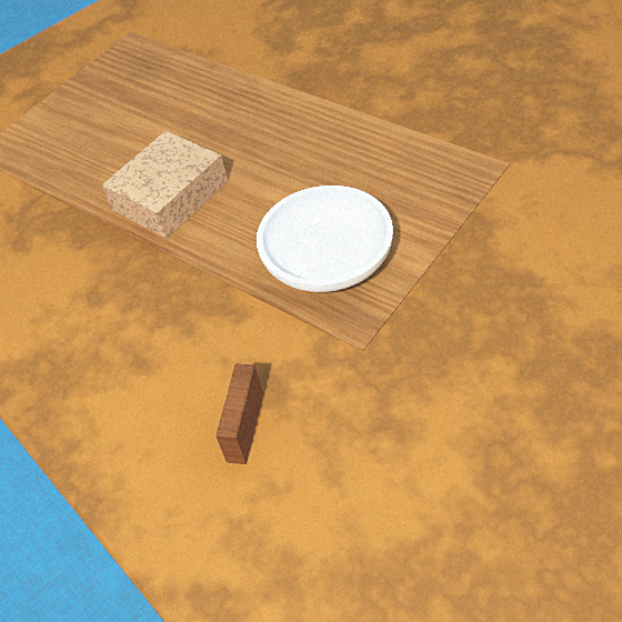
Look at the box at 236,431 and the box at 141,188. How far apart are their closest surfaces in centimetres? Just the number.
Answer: 15
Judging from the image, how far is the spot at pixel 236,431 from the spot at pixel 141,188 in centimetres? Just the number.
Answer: 23
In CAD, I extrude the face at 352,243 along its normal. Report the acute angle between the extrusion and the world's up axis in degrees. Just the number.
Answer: 0
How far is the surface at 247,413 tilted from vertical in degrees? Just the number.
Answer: 2
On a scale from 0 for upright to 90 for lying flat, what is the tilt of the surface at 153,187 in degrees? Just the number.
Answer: 90
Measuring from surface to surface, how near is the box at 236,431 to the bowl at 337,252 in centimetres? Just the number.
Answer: 7
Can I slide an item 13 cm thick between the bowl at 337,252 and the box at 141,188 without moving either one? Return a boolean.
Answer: False
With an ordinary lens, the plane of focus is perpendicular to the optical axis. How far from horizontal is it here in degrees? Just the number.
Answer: 39
